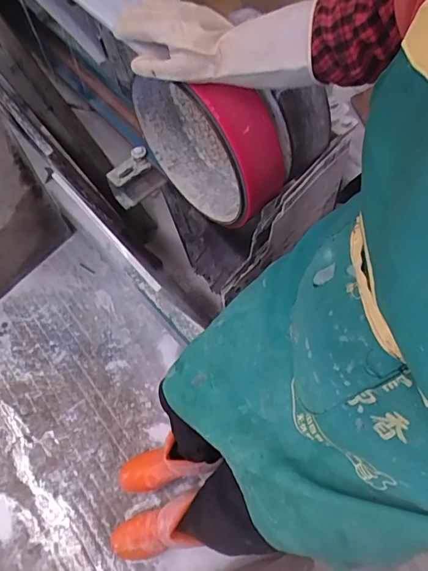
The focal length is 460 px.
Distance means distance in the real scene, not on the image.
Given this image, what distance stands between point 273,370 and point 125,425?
737mm

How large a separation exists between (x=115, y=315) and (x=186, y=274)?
238 millimetres

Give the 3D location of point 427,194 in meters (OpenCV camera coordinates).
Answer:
(0.119, -0.050, 0.254)

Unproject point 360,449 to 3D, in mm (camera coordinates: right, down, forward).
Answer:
(127, 142, 398)

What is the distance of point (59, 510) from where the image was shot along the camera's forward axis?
3.489 ft

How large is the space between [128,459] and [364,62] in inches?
38.25

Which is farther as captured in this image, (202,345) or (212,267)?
(212,267)

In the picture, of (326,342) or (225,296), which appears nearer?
(326,342)

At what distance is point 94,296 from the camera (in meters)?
1.29

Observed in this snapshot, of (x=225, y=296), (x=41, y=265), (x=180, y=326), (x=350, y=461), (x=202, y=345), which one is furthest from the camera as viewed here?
(x=41, y=265)

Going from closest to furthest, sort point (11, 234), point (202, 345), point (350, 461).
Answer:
point (350, 461) < point (202, 345) < point (11, 234)

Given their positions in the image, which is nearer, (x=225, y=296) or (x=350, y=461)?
(x=350, y=461)

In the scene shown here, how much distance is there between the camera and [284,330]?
0.50 metres

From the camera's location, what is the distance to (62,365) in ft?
3.95

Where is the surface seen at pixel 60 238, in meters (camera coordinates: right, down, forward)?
(-0.451, -0.139, 1.342)

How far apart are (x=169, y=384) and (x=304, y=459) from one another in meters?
0.26

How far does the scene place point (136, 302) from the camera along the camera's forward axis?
4.247ft

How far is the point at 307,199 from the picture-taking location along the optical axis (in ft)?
2.48

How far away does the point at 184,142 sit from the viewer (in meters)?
0.85

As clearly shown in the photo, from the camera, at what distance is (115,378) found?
119.8 cm

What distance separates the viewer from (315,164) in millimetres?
711

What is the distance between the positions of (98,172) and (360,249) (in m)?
0.98

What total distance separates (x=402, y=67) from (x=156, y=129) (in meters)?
0.60
